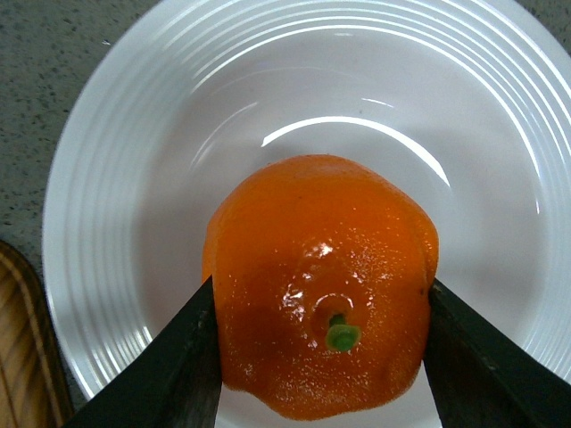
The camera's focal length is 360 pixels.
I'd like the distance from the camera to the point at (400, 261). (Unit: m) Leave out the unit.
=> 0.082
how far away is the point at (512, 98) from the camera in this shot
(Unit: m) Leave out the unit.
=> 0.141
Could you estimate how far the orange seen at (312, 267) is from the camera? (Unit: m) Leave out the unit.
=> 0.078
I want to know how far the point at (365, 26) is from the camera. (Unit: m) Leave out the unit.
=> 0.135
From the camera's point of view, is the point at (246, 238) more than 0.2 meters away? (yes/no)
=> no
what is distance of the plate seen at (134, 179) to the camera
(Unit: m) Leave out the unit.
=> 0.129
